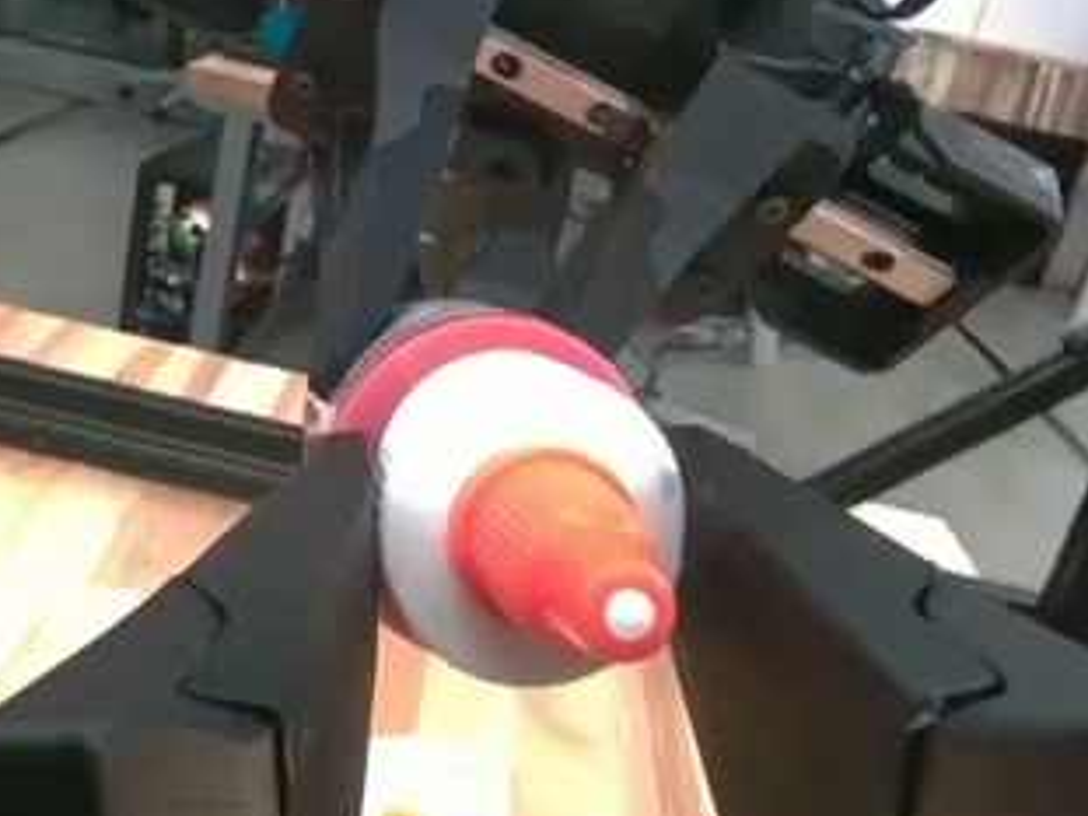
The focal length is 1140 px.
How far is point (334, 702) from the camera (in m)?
0.08
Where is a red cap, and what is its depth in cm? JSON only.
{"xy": [554, 551], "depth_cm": 8.3}
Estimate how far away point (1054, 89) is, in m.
4.42
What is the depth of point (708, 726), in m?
0.09
